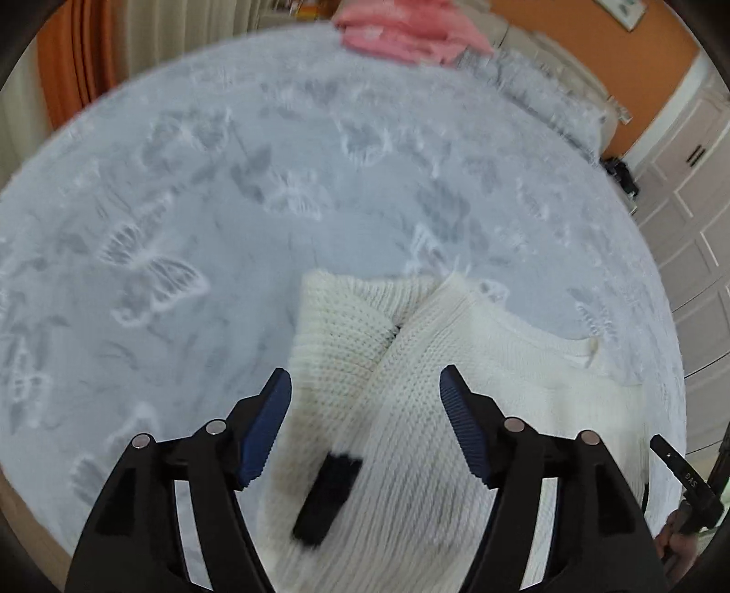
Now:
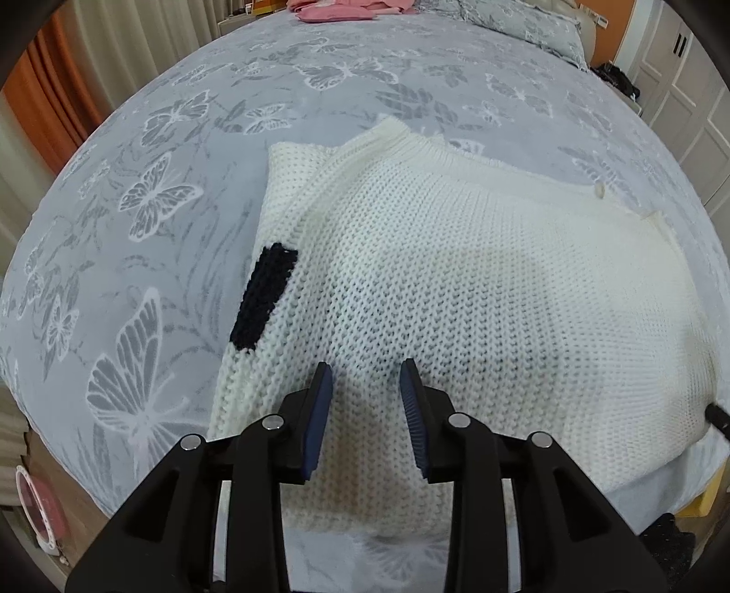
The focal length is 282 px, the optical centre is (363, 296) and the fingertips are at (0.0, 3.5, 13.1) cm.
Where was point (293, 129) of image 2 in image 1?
[323, 226]
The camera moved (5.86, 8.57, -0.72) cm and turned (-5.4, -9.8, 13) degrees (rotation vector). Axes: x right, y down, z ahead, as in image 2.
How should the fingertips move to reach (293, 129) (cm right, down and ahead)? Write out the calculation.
Same point in image 1: (323, 226)
Lens distortion: too large to triangulate
Depth by eye ≈ 23.2 cm
Right of the camera ≈ -6.8 cm
Down from the camera ≈ -16.2 cm
From the fingertips = (right, down, depth) - fingertips = (-6.8, -16.2, 23.2) - (0.0, 3.5, 13.1) = (-6.8, -19.7, 10.1) cm
Between the fingers? no
